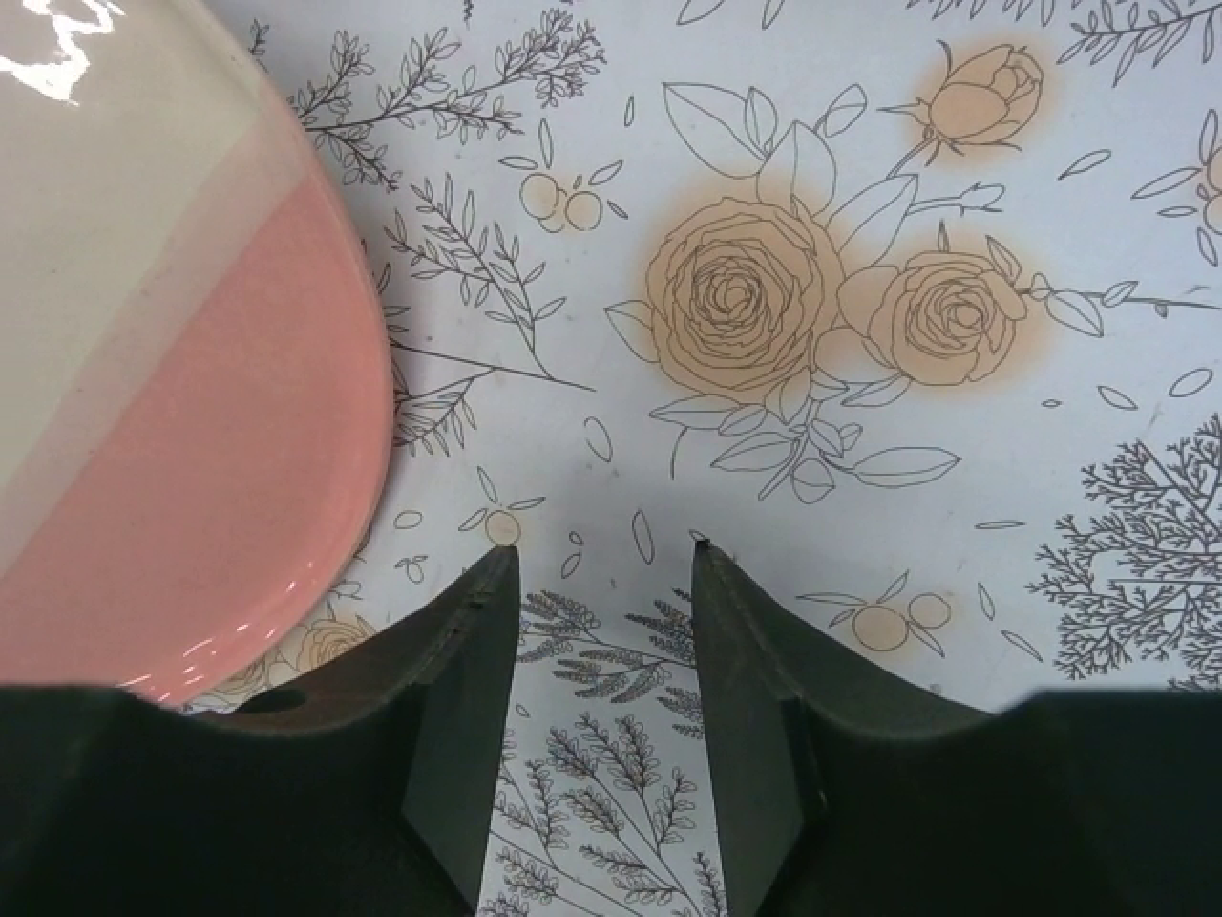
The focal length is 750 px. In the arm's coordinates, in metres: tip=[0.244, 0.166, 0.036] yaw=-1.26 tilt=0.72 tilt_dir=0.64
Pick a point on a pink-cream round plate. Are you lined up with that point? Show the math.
Pink-cream round plate: at (197, 362)
Going straight down, the gripper lands at: (635, 530)
Gap right in the image ≈ -0.086 m
Gap up in the image ≈ 0.038 m
Image right, in the arm's axes = (cos(yaw), sin(yaw)) = (cos(-1.26), sin(-1.26)) = (0.306, -0.952)
Image up, in the arm's axes = (-sin(yaw), cos(yaw)) = (0.952, 0.306)
Move = gap right × image right + gap up × image up = -0.086 × (0.306, -0.952) + 0.038 × (0.952, 0.306) = (0.010, 0.093) m
Goal = tip + move = (0.244, 0.166) + (0.010, 0.093) = (0.254, 0.259) m
Distance to move = √(0.010² + 0.093²) = 0.094 m
Lined up (within 0.02 m)? 0.094 ≥ 0.02, so no
